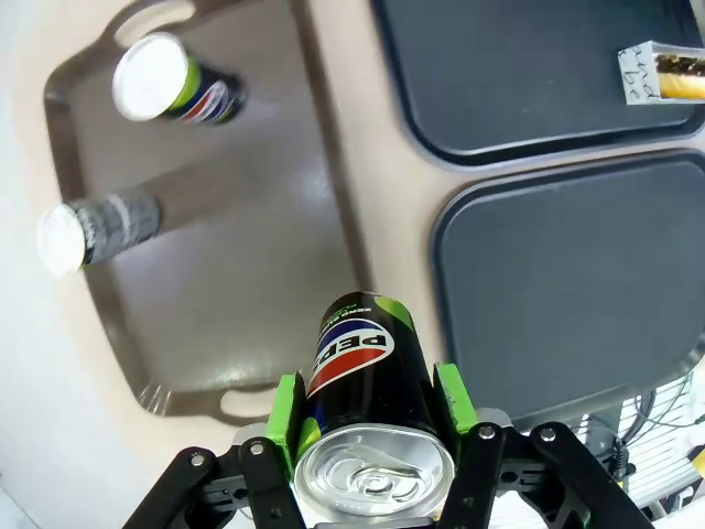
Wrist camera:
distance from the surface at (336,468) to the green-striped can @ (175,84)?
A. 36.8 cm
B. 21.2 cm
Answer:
B
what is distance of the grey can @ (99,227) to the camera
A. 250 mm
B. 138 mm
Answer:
A
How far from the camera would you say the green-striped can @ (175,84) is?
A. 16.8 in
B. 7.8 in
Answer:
B
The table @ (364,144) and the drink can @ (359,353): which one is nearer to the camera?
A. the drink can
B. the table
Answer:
A
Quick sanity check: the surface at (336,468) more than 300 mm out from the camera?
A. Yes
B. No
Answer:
B
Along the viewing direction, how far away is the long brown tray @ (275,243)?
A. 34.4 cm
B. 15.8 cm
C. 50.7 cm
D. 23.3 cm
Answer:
A
